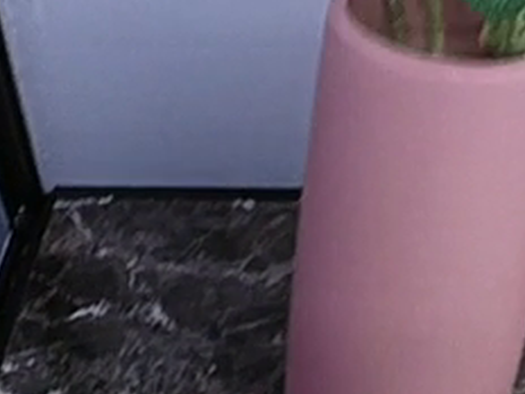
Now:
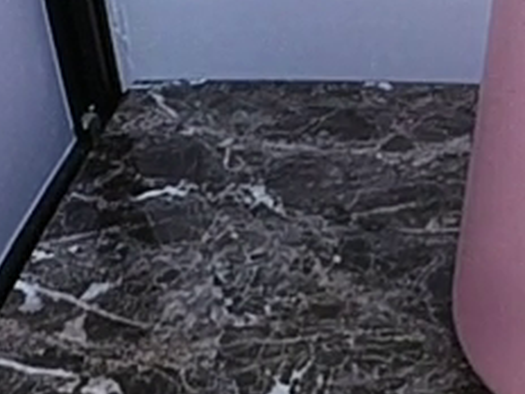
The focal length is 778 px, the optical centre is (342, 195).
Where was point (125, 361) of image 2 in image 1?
out of view
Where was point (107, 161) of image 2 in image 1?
[44, 282]
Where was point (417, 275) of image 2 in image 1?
[266, 381]
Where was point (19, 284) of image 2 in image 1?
out of view
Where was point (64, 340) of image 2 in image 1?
out of view
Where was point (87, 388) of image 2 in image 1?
out of view
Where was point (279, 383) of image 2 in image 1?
out of view
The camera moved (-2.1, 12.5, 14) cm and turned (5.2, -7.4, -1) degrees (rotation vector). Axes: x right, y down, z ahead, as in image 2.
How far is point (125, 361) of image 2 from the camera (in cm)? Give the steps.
Same point in image 1: out of view, so can't triangulate
Estimated depth: about 28.6 cm
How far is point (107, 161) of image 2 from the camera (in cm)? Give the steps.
Same point in image 1: (44, 282)
Lens distortion: too large to triangulate
Estimated depth: about 39.9 cm
